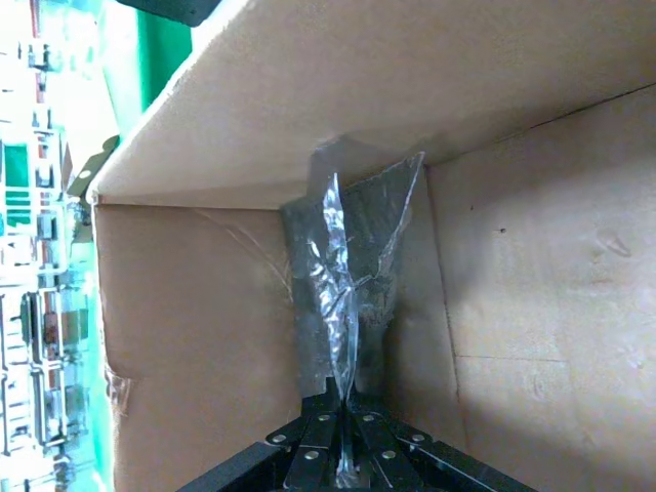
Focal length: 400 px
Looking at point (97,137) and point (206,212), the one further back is point (97,137).
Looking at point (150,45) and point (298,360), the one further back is point (150,45).
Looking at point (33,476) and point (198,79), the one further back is point (33,476).
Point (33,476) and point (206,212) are 691cm apart.
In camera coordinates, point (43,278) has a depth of 540cm.
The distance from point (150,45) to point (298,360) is 72cm.
